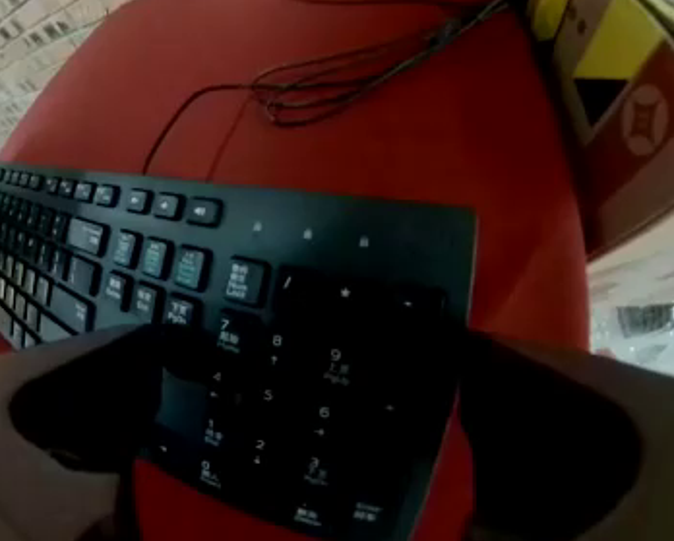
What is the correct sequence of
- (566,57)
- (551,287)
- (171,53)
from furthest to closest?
(171,53)
(566,57)
(551,287)

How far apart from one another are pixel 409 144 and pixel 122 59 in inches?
13.71

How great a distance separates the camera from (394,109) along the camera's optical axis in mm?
160

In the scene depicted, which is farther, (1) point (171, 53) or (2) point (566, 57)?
(1) point (171, 53)

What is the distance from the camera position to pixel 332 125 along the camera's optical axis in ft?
0.533

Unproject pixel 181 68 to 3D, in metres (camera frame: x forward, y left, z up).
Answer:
(0.202, 0.144, 0.179)

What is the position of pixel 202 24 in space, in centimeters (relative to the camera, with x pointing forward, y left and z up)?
(22.2, 14.6, 26.1)

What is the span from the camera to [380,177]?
0.150 m

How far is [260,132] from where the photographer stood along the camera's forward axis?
168mm

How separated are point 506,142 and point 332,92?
11.4 centimetres

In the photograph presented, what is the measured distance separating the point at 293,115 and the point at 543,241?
16.1 cm

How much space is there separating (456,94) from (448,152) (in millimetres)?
48

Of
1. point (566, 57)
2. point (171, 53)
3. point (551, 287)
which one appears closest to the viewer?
point (551, 287)

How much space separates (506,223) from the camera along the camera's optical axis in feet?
0.448

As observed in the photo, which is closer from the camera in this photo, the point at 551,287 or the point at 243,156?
the point at 551,287

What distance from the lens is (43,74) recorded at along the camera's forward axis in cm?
45.1

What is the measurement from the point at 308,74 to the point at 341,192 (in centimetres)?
10.3

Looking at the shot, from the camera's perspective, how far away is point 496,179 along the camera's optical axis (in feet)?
0.466

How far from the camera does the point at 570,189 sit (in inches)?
5.33

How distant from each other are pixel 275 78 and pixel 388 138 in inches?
4.01

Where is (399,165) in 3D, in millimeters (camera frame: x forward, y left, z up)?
(150, -35, 55)

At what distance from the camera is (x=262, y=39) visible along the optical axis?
7.73 inches

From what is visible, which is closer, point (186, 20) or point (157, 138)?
point (157, 138)
